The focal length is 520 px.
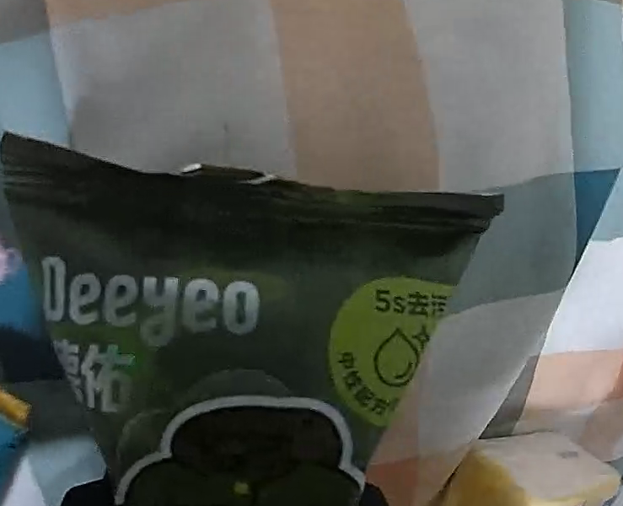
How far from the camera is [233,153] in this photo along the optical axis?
0.323 feet

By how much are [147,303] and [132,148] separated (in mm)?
42

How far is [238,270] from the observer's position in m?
0.065

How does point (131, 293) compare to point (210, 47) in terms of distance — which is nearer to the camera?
point (131, 293)

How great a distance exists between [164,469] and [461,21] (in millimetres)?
105

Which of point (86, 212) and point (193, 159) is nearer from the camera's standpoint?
point (86, 212)

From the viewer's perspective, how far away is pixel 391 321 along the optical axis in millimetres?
70

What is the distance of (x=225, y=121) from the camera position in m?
0.097

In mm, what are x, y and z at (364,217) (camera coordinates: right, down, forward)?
(7, -5, 67)

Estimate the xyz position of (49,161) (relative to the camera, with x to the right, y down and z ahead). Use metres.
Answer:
(-0.033, -0.012, 0.059)

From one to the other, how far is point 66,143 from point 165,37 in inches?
1.12

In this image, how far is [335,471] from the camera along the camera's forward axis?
0.074 metres

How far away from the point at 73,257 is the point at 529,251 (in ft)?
0.338

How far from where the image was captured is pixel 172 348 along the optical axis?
66 millimetres

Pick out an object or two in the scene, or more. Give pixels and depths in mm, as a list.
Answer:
- wipes [233,406]: 69 mm

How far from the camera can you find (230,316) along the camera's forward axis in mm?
66

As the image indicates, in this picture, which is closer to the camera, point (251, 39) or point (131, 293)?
point (131, 293)

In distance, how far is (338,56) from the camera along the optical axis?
99mm
